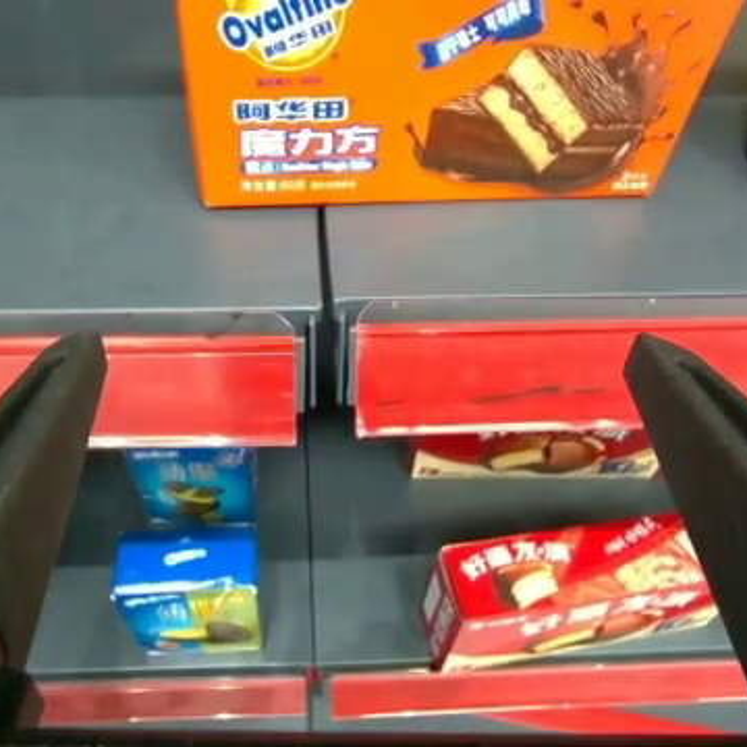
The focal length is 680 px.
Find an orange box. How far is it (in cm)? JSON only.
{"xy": [461, 94], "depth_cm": 23.5}
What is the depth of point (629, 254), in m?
0.25
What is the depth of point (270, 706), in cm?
56.4
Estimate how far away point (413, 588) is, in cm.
59.0
